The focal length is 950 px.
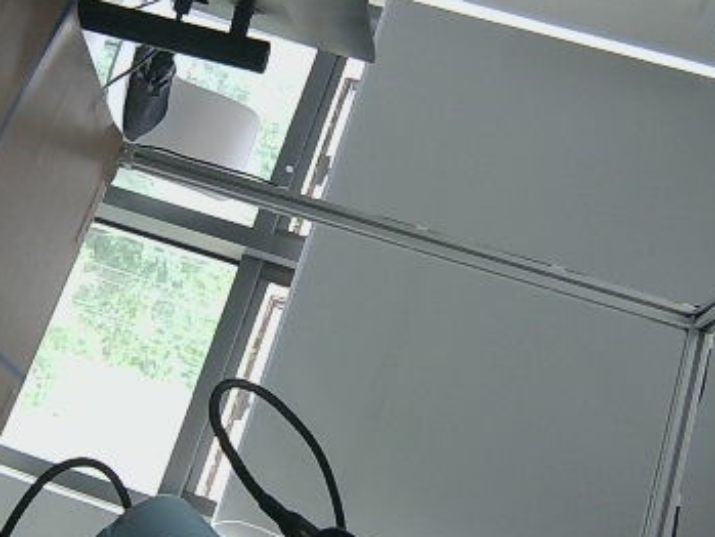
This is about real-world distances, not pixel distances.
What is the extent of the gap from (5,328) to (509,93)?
2046 millimetres

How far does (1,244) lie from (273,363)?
5.024 feet

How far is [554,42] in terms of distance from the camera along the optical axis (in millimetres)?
3001

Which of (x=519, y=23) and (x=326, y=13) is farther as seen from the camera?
(x=519, y=23)

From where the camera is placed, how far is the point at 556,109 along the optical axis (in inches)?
115.59

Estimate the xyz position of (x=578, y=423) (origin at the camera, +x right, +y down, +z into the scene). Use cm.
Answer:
(58.7, 41.6, 260.7)

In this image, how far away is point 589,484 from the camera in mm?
2562

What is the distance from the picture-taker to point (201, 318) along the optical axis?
9.370 feet

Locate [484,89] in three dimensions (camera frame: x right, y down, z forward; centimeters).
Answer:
(37.5, -53.5, 294.9)

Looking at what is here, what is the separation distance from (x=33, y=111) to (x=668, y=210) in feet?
7.090

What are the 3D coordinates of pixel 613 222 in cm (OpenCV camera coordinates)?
(72.8, -12.9, 284.2)

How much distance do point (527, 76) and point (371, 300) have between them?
0.857 meters

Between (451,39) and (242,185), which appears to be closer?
(242,185)

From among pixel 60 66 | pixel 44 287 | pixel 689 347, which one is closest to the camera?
pixel 60 66

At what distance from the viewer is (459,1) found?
3008 millimetres

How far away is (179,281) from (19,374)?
5.173ft

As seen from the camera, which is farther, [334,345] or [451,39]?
[451,39]

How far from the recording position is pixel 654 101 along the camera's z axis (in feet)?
9.689

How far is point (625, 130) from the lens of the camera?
2924 millimetres

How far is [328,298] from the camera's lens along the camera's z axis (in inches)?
105.27

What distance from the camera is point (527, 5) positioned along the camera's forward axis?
2941 millimetres

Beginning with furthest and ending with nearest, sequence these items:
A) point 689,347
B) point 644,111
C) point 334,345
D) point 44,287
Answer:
point 644,111 > point 334,345 > point 689,347 > point 44,287

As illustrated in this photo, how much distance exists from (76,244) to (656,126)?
2.038 metres
